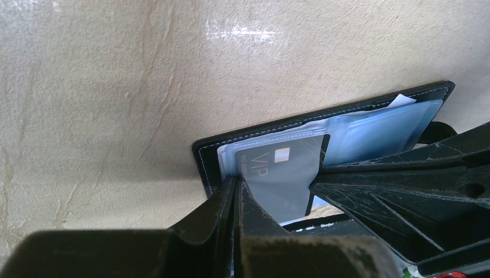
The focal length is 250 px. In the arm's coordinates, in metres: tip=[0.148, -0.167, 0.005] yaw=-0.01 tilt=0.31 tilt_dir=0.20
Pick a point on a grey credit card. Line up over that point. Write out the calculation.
Grey credit card: at (278, 166)
Going straight down, the gripper lands at: (233, 175)
Error right in the image: about 0.026 m
Error up in the image: about 0.007 m
Image right, in the arm's axes = (cos(yaw), sin(yaw)) = (cos(-0.01), sin(-0.01)) = (1.000, -0.010)
Image up, in the arm's axes = (-sin(yaw), cos(yaw)) = (0.010, 1.000)
Move = error right * image right + error up * image up = 0.026 * (1.000, -0.010) + 0.007 * (0.010, 1.000) = (0.026, 0.007) m
New position = tip + move = (0.148, -0.167) + (0.026, 0.007) = (0.174, -0.160) m
Distance to move = sqrt(0.026^2 + 0.007^2) = 0.027 m
Lined up already (within 0.02 m)? 0.027 >= 0.02, so no
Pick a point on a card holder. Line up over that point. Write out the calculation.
Card holder: at (436, 91)
Going straight down, the gripper lands at: (233, 175)
Error right in the image: about 0.125 m
Error up in the image: about 0.041 m
Image right, in the arm's axes = (cos(yaw), sin(yaw)) = (cos(-0.01), sin(-0.01)) = (1.000, -0.010)
Image up, in the arm's axes = (-sin(yaw), cos(yaw)) = (0.010, 1.000)
Move = error right * image right + error up * image up = 0.125 * (1.000, -0.010) + 0.041 * (0.010, 1.000) = (0.125, 0.040) m
New position = tip + move = (0.148, -0.167) + (0.125, 0.040) = (0.273, -0.127) m
Distance to move = sqrt(0.125^2 + 0.040^2) = 0.131 m
Lined up already (within 0.02 m)? 0.131 >= 0.02, so no
